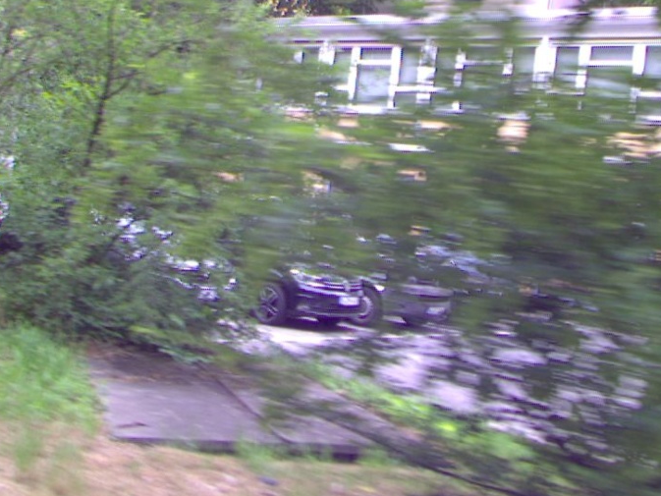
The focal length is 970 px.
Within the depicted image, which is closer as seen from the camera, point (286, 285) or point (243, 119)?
point (286, 285)

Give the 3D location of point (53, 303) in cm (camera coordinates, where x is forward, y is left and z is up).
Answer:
(861, 247, -48)

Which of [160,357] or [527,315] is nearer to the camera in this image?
[527,315]

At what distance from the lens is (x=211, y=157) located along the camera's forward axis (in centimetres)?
358

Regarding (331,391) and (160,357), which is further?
(160,357)

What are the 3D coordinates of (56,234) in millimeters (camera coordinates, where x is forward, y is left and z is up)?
(8900, 2529, 124)

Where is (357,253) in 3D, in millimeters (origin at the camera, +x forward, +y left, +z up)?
(2494, -69, -15)

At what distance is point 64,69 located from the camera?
10247 millimetres

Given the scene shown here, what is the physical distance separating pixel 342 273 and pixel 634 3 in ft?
8.08

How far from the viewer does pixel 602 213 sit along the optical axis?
2.89 metres

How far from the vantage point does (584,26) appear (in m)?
3.94

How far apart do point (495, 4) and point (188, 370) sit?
20.8ft

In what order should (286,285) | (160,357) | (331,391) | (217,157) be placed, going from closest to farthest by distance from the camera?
(286,285)
(217,157)
(331,391)
(160,357)

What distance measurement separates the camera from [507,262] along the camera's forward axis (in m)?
3.00

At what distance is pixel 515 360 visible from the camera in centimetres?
333

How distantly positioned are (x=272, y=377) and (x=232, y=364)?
58cm

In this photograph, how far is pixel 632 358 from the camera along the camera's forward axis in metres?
3.01

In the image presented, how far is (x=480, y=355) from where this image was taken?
2807 millimetres

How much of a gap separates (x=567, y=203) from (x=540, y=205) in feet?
0.22

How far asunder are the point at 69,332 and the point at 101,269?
93 cm

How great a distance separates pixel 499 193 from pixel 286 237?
55 cm

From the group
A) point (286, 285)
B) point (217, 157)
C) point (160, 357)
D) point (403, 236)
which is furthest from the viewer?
point (160, 357)

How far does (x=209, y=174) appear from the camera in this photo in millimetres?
3470
